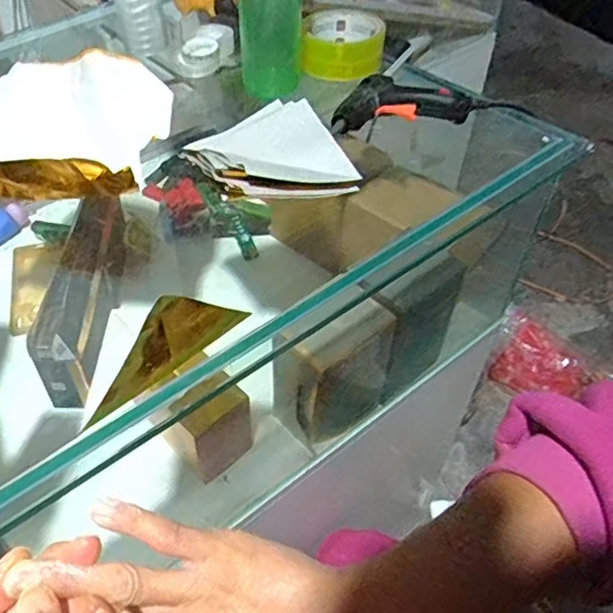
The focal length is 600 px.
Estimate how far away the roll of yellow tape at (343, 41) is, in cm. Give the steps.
Edge pixels: (301, 45), (384, 45)
Physical size: about 9.0 cm
Size in pixels = 384 - 301 = 83 px
Depth = focal length * physical size / size in pixels = 600 * 9.0 / 83 = 65.1 cm
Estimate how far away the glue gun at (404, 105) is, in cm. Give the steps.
Edge pixels: (332, 113), (474, 101)
Physical size: about 13.3 cm
Size in pixels = sqrt((474 - 332)^2 + (113 - 101)^2) = 143 px
Depth = focal length * physical size / size in pixels = 600 * 13.3 / 143 = 55.8 cm
